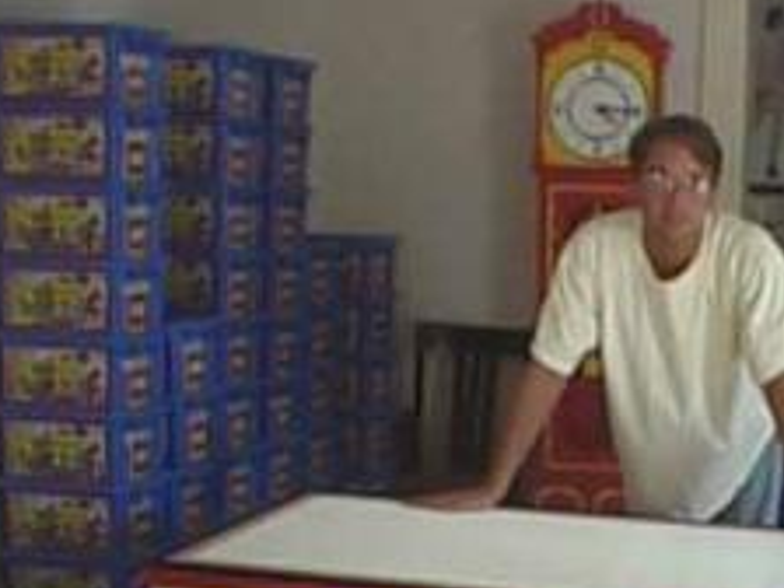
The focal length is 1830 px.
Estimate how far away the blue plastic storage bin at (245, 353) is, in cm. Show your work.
Endpoints: (244, 324), (244, 390)
Actual size: about 16.1 cm
Size in pixels = 390 - 324 = 66 px
Depth = focal length * actual size / size in pixels = 1830 * 16.1 / 66 = 446.4 cm
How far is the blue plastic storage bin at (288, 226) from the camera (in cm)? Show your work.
Endpoints: (285, 198), (285, 254)
Actual size: about 14.2 cm
Size in pixels = 254 - 198 = 56 px
Depth = focal length * actual size / size in pixels = 1830 * 14.2 / 56 = 464.0 cm
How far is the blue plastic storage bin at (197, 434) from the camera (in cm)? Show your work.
Endpoints: (194, 404), (194, 471)
Actual size: about 15.2 cm
Size in pixels = 471 - 404 = 67 px
Depth = focal length * actual size / size in pixels = 1830 * 15.2 / 67 = 415.2 cm
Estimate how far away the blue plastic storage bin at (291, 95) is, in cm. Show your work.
Endpoints: (291, 57), (285, 134)
Actual size: about 19.4 cm
Size in pixels = sqrt((291 - 285)^2 + (134 - 57)^2) = 77 px
Depth = focal length * actual size / size in pixels = 1830 * 19.4 / 77 = 461.1 cm
